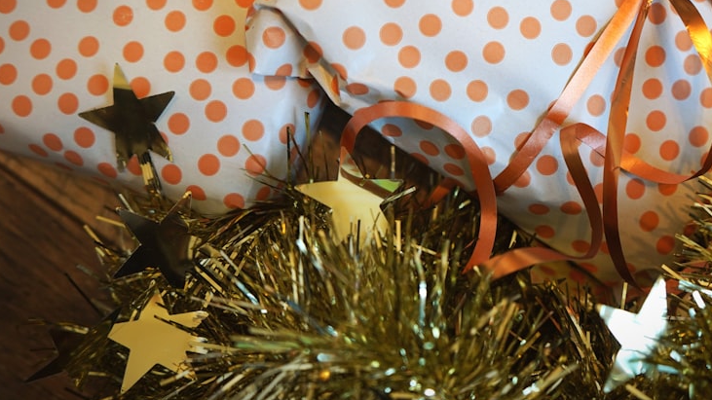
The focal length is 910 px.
Question: Tell me the actual length of the silver star located at column 636, row 335.
[A] 5 mm
[B] 10 mm
[C] 20 mm
[D] 39 mm
Answer: D

Question: Need depth of the silver star located at column 636, row 335 from the camera.
[A] 491 mm
[B] 856 mm
[C] 282 mm
Answer: C

